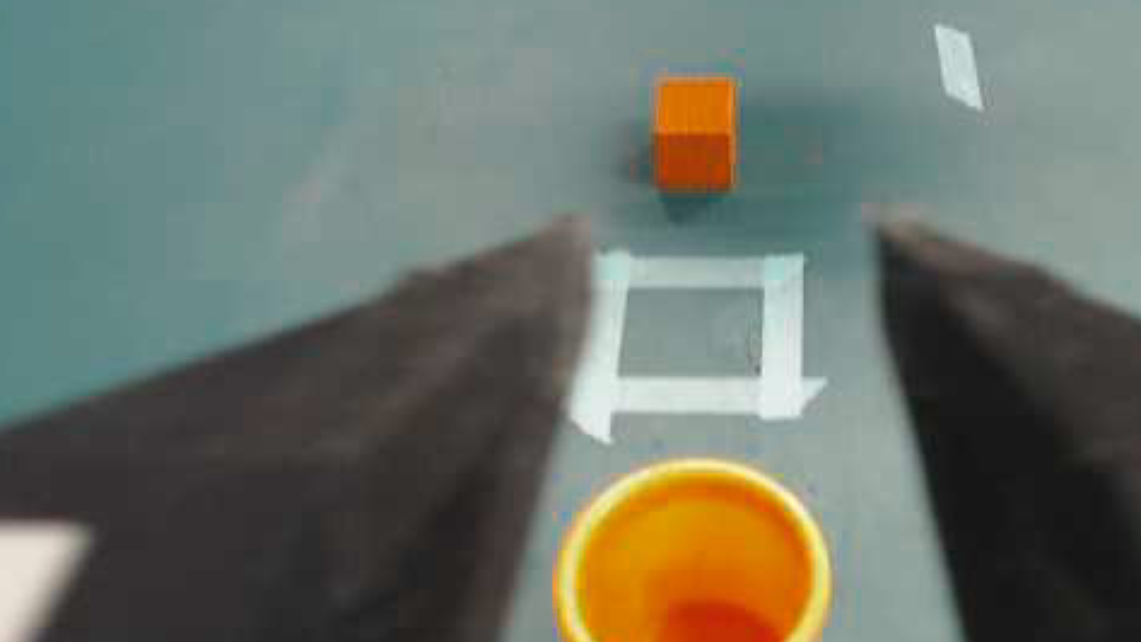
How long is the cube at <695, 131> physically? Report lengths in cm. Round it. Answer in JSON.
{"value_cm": 4}
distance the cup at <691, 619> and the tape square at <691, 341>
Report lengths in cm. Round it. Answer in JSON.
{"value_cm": 9}
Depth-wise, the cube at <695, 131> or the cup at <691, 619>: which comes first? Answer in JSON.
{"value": "cup"}
